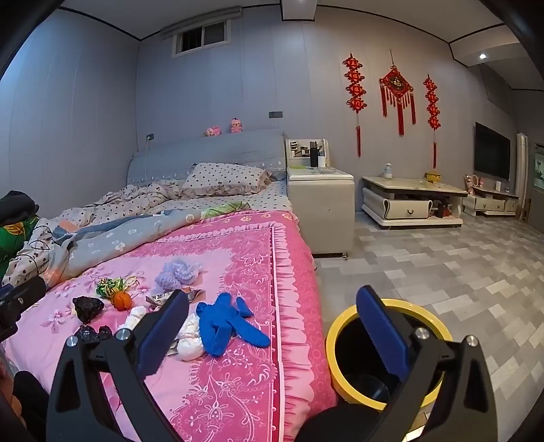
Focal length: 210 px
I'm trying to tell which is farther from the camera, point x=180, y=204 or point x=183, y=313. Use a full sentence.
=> Of point x=180, y=204 and point x=183, y=313, the one farther from the camera is point x=180, y=204.
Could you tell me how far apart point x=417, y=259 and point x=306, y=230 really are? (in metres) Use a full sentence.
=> The Euclidean distance from point x=417, y=259 to point x=306, y=230 measures 0.93 meters.
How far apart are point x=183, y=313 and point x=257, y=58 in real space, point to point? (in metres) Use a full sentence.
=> From point x=183, y=313 to point x=257, y=58 it is 2.83 meters.
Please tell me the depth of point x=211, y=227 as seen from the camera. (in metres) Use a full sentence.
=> The depth of point x=211, y=227 is 0.84 meters.
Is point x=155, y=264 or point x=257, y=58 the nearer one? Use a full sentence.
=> Between point x=155, y=264 and point x=257, y=58, the lens is nearest to point x=155, y=264.
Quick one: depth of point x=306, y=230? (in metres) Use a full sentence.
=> Point x=306, y=230 is at a depth of 1.44 meters.
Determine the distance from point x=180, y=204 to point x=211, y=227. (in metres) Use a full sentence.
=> The Euclidean distance from point x=180, y=204 to point x=211, y=227 measures 0.88 meters.
